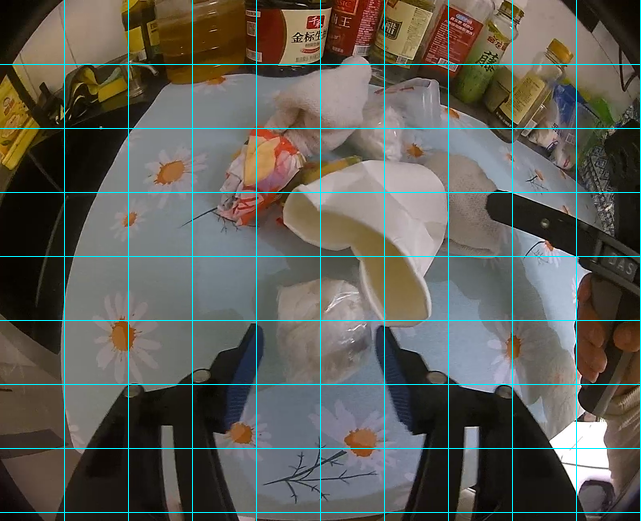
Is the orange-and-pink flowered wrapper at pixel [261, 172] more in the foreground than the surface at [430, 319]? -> yes
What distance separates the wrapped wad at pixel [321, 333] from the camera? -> That's 10.4cm.
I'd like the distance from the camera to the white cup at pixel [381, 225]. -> About 9.4cm from the camera.
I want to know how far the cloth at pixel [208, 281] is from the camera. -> Somewhere near 14.7cm.
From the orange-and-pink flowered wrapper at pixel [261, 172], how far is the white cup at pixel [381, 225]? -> About 7.7cm, straight-line.
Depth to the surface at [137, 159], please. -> Roughly 16.9cm.
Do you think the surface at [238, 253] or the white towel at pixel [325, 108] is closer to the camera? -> The white towel at pixel [325, 108], it seems.
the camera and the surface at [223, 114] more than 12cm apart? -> yes
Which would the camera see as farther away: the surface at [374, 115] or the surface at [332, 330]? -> That's the surface at [374, 115].
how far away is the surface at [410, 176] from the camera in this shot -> The surface at [410, 176] sits about 12.5cm away.
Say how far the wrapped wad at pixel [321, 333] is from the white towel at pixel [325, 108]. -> Somewhere around 12.3cm.
